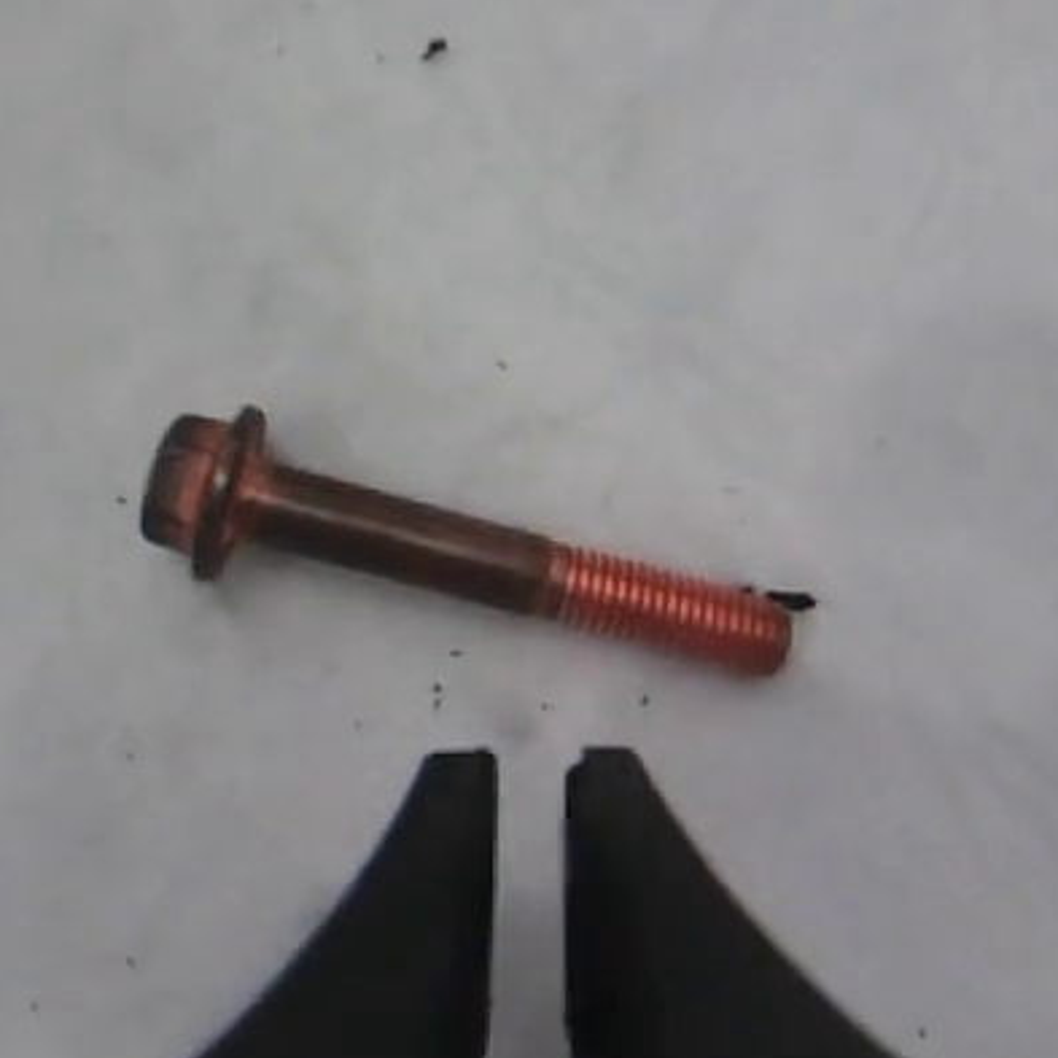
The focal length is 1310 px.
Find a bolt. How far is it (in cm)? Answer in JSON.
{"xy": [459, 545], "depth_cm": 15.1}
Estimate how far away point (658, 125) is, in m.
0.162
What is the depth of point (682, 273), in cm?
16.1
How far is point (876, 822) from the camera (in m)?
0.158
